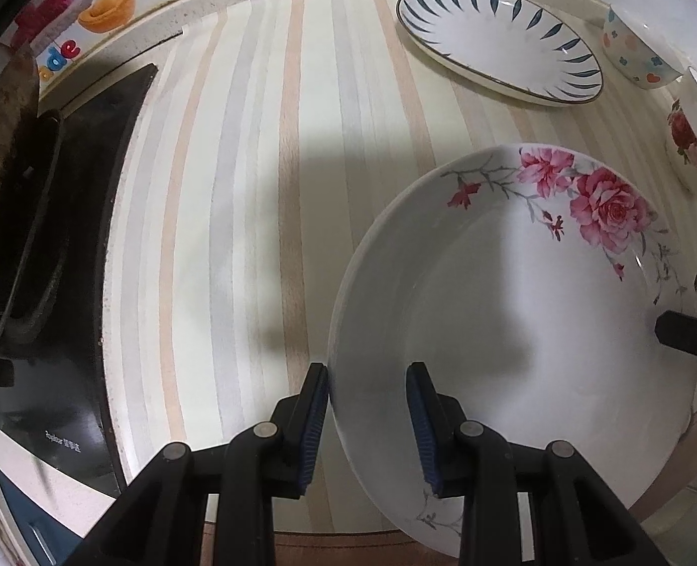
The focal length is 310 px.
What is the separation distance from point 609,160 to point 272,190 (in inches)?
9.82

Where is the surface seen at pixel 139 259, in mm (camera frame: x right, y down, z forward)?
(-143, -17, 177)

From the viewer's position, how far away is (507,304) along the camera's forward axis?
14.3 cm

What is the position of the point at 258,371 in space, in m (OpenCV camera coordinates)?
(-0.049, 0.048, 0.159)

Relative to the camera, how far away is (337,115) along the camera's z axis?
0.588ft

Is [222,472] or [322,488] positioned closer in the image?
[222,472]

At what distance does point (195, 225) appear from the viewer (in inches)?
6.93

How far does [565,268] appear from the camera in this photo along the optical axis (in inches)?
5.46

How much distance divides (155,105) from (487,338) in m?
0.310

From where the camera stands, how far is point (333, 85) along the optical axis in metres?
0.184

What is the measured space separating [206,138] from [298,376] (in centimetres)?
17.3

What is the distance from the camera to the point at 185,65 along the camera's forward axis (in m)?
0.206

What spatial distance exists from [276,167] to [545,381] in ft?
0.655

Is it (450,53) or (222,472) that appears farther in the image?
(450,53)

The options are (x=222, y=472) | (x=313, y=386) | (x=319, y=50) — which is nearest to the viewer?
(x=222, y=472)

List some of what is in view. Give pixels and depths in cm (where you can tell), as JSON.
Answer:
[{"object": "small patterned bowl", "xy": [636, 57]}, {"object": "rose plate", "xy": [513, 311], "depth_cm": 14.2}, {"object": "striped counter", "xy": [242, 200], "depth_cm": 17.5}, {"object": "blue-leaf plate", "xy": [498, 45], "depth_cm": 18.2}, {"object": "black stove", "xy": [62, 276]}]

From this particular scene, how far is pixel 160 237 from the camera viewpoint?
0.177m

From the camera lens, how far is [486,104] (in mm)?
174
